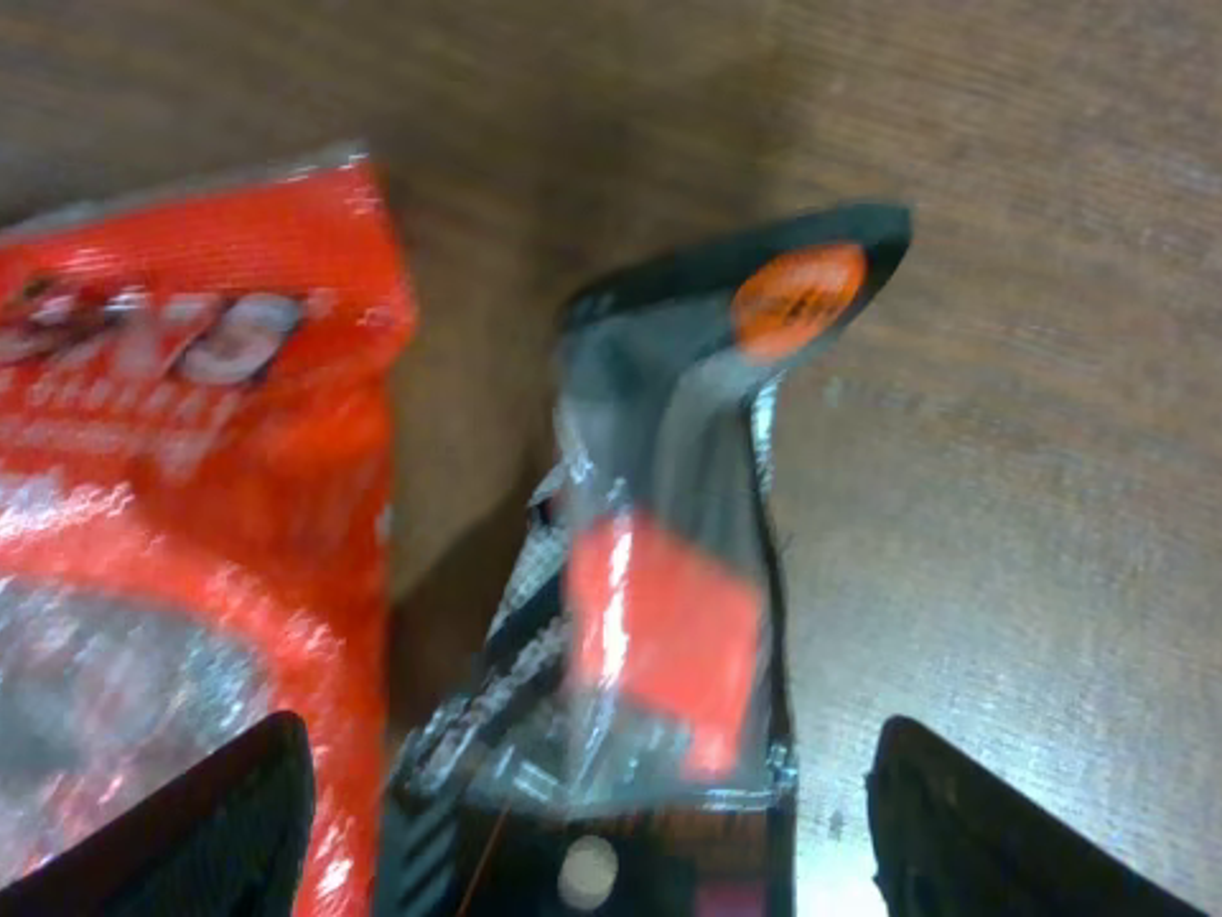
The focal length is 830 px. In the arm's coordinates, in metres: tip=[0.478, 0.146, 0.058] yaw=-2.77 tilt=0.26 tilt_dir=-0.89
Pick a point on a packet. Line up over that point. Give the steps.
Packet: at (98, 403)
Going straight down, the gripper lands at: (600, 660)
Offset right in the image ≈ -0.073 m
Offset up in the image ≈ 0.037 m
Image right, in the arm's axes = (cos(yaw), sin(yaw)) = (cos(-2.77), sin(-2.77)) = (-0.932, -0.363)
Image up, in the arm's axes = (-sin(yaw), cos(yaw)) = (0.363, -0.932)
Move = offset right × image right + offset up × image up = -0.073 × (-0.932, -0.363) + 0.037 × (0.363, -0.932) = (0.081, -0.008) m
Target = tip + move = (0.478, 0.146) + (0.081, -0.008) = (0.559, 0.138) m
Distance to move = √(0.081² + (-0.008)²) = 0.081 m
Lined up already (within 0.02 m)? 0.081 ≥ 0.02, so no
